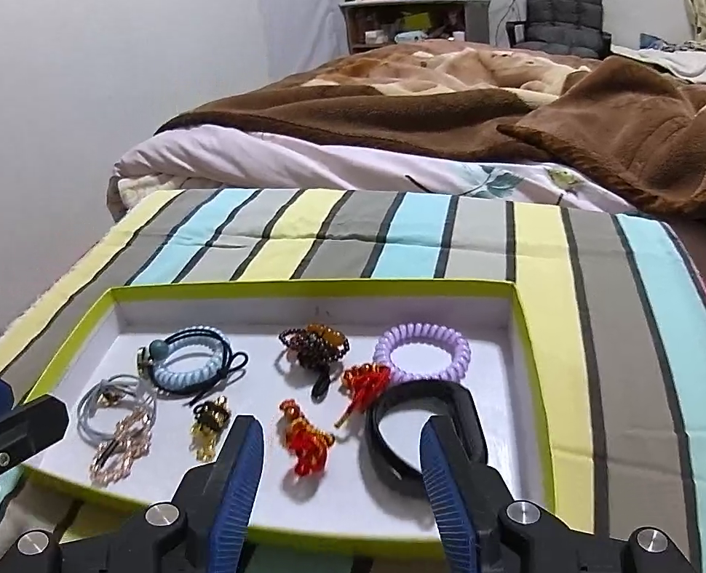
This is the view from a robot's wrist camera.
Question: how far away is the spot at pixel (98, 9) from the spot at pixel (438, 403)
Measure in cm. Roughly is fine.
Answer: I get 153 cm.

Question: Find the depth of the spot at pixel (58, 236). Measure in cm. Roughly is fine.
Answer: I'd estimate 118 cm.

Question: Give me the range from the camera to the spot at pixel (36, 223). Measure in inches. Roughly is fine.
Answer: 43 in, roughly.

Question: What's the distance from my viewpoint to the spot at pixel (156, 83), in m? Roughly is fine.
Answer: Around 1.36 m.

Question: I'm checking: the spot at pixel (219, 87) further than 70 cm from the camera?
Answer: Yes

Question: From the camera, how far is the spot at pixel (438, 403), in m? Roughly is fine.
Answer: 0.23 m.

